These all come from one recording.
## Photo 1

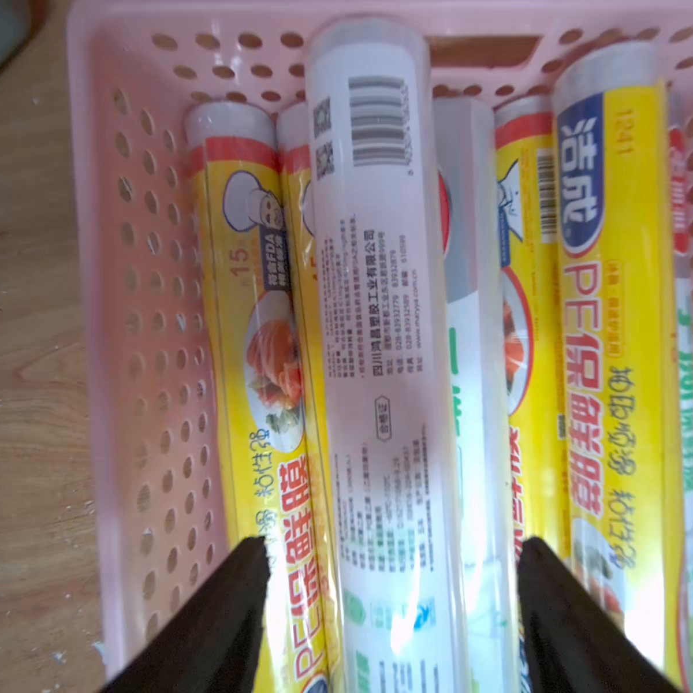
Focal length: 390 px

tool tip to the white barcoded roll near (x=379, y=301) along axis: 5.5 centimeters
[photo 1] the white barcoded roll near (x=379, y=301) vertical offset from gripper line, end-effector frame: up by 4.1 centimeters
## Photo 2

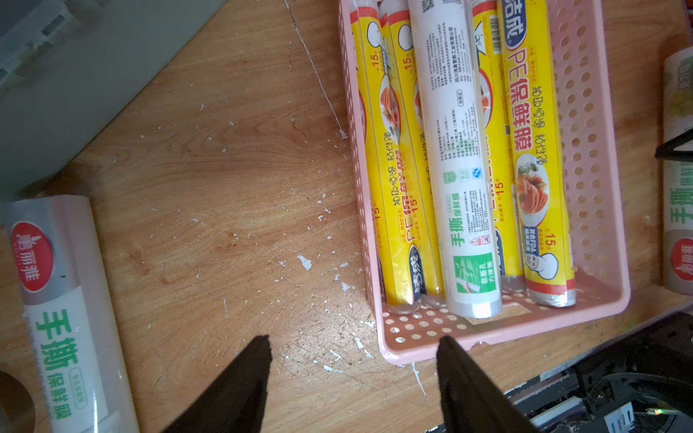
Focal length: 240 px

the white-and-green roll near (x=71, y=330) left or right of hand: left
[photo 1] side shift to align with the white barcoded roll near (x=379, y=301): left by 0.2 centimeters
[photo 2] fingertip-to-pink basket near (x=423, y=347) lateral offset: right by 6.4 centimeters
